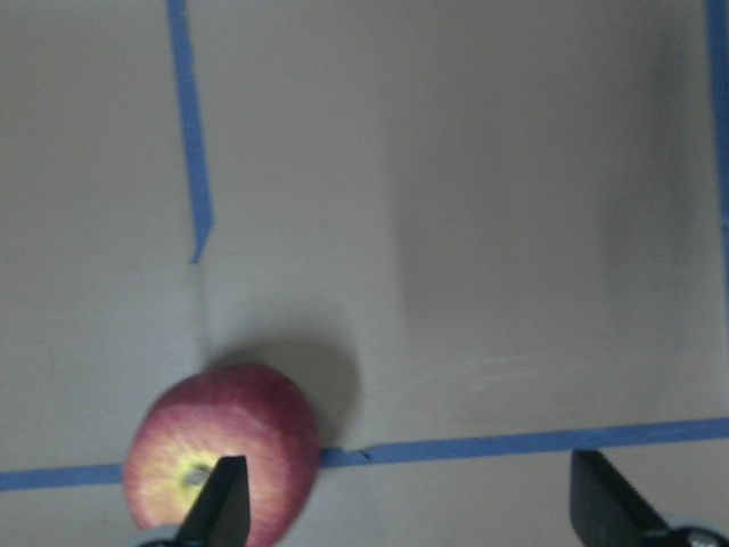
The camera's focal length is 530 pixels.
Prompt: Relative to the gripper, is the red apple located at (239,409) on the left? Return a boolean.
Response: true

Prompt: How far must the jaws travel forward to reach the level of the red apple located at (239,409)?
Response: 4.0 cm

